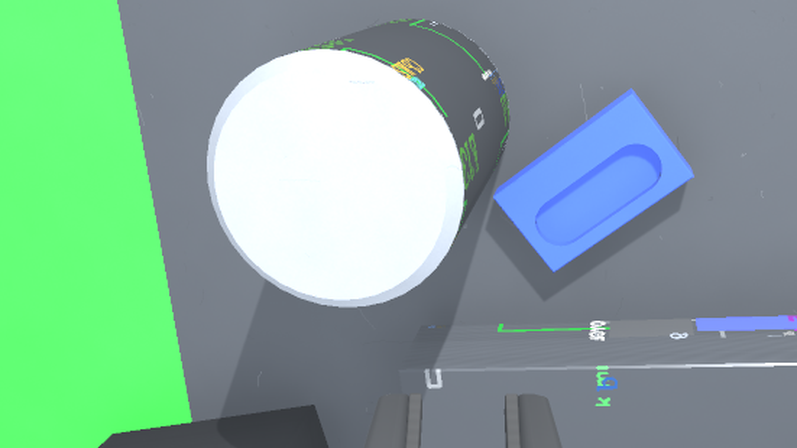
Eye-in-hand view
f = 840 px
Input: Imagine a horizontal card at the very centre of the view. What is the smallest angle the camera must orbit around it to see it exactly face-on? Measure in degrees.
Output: about 23°
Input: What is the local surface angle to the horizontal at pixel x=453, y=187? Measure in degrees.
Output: about 44°
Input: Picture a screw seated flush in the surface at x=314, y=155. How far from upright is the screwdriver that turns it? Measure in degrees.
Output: about 0°
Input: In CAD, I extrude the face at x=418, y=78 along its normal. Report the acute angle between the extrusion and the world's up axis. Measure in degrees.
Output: about 89°
